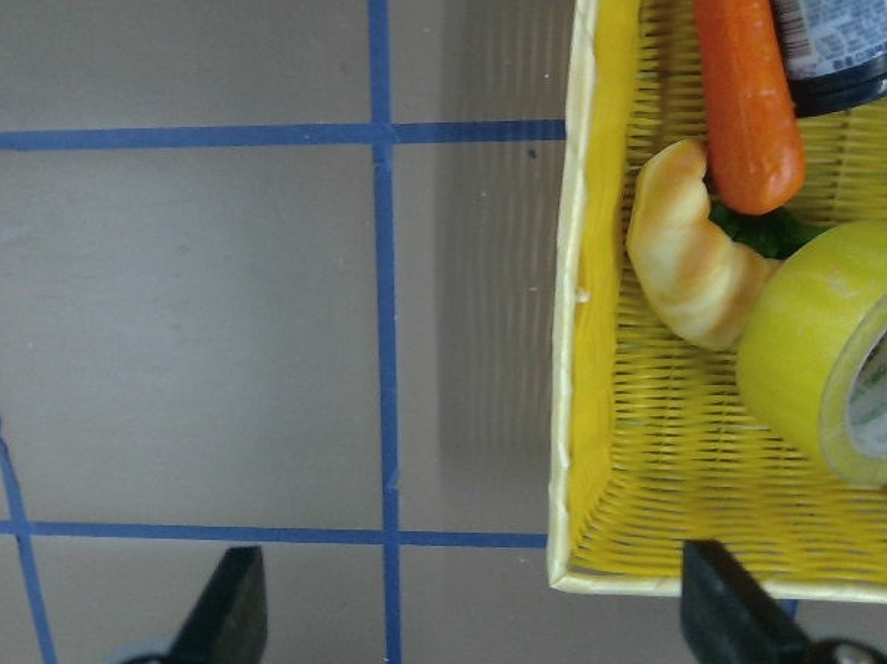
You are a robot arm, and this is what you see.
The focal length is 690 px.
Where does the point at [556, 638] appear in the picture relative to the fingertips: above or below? The point at [556, 638] appears below the fingertips in the picture.
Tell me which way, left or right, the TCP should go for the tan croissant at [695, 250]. Going by the photo, right.
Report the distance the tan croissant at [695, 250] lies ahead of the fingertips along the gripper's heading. Still 166 mm.
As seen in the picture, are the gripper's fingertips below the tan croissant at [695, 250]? Yes.
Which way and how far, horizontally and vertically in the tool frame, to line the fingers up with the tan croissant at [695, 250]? Move the gripper 116 mm right and 67 mm up.
